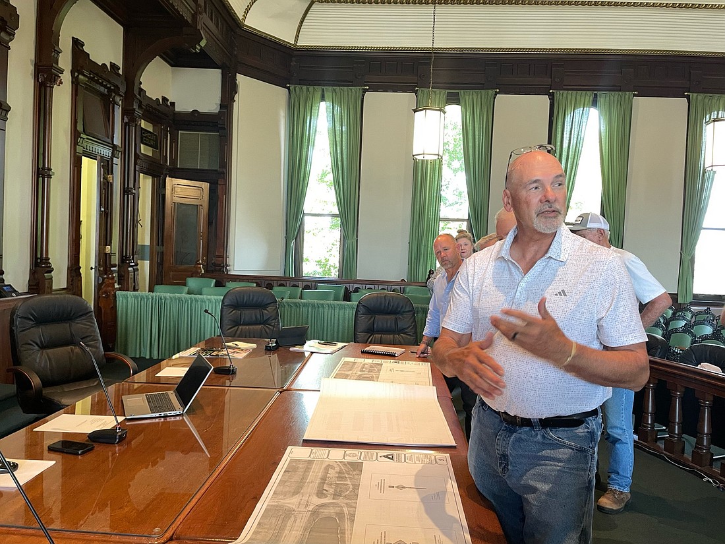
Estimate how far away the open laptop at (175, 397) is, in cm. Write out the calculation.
Opposite edges: (124, 416), (213, 368)
Real size across the view ≈ 36.9 cm
Size in the image = √((213 - 124)² + (416 - 368)²) = 101 px
Focal length ≈ 560 px
Depth = focal length × real size / size in the image = 560 × 36.9 / 101 = 204.6 cm
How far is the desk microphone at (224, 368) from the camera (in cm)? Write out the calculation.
Opposite edges: (207, 309), (218, 374)
Real size across the view ≈ 32.3 cm
Size in the image = √((218 - 207)² + (374 - 309)²) = 66 px
Depth = focal length × real size / size in the image = 560 × 32.3 / 66 = 274.1 cm
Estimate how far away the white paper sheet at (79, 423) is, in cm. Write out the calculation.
Opposite edges: (44, 423), (114, 425)
Real size across the view ≈ 23.6 cm
Size in the image = √((114 - 44)² + (425 - 423)²) = 70 px
Depth = focal length × real size / size in the image = 560 × 23.6 / 70 = 188.8 cm
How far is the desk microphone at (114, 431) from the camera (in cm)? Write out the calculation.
Opposite edges: (83, 342), (93, 442)
Real size across the view ≈ 30.4 cm
Size in the image = √((93 - 83)² + (442 - 342)²) = 100 px
Depth = focal length × real size / size in the image = 560 × 30.4 / 100 = 170.2 cm
